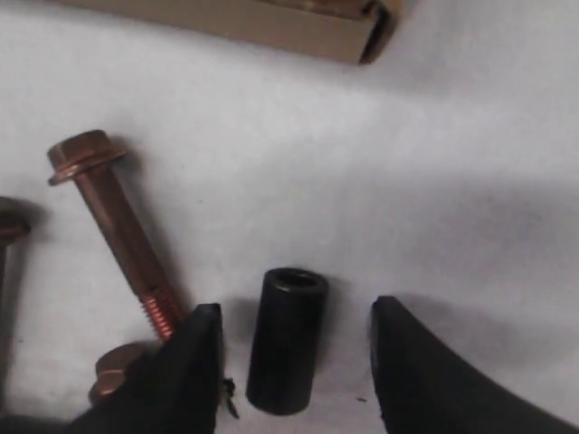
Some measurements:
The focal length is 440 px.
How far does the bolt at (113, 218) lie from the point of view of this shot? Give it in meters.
Around 0.110 meters.
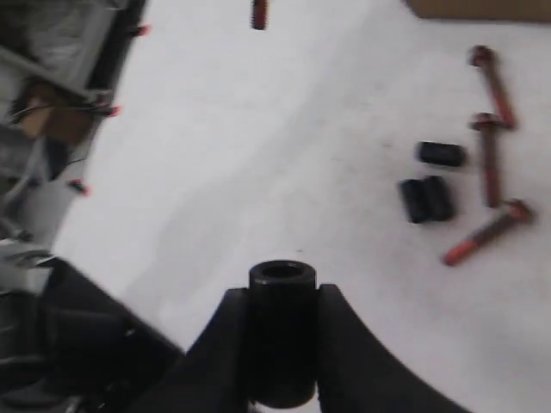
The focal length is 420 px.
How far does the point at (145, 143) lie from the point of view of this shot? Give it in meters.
Around 0.665 meters.
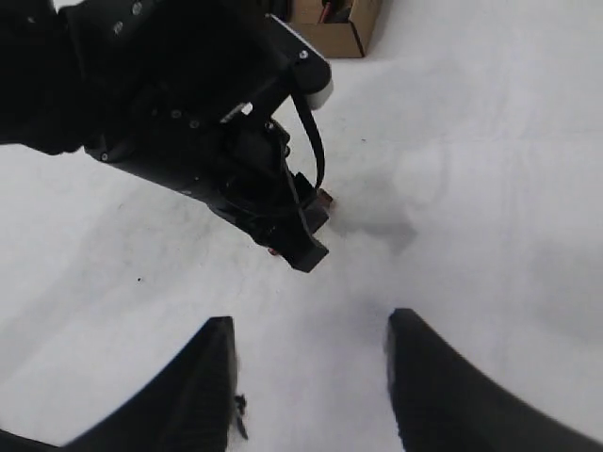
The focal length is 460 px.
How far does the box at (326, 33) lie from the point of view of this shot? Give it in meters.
Around 0.447 meters.
